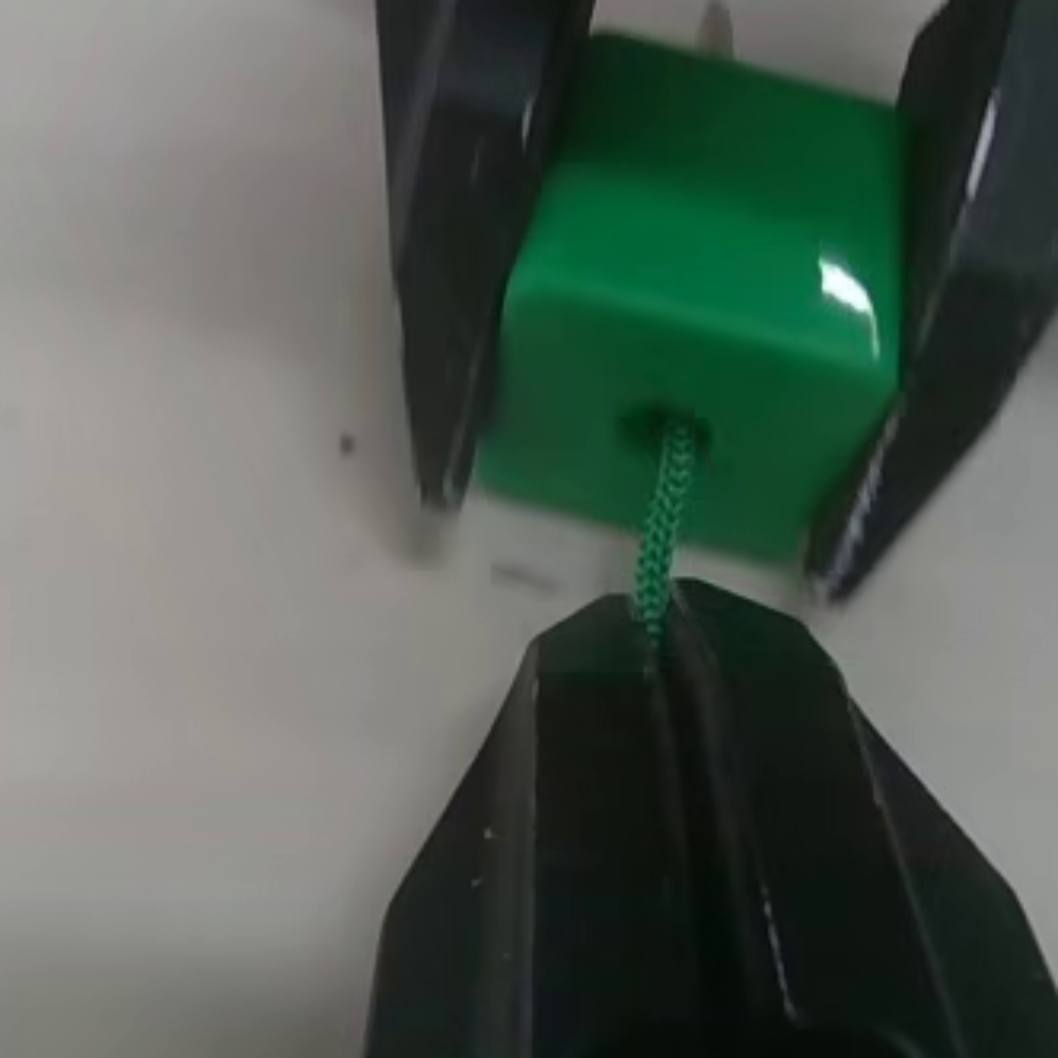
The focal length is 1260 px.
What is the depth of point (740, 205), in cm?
9.7
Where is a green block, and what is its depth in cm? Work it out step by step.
Location: (709, 272)
Edges: (523, 255), (897, 348)
Size in the image = √((897 - 523)² + (348 - 255)²) = 385 px
Physical size ≈ 2.8 cm
Depth = focal length × physical size / size in the image = 1260 × 2.8 / 385 = 9.2 cm
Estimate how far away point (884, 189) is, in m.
0.100
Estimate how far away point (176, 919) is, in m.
0.092
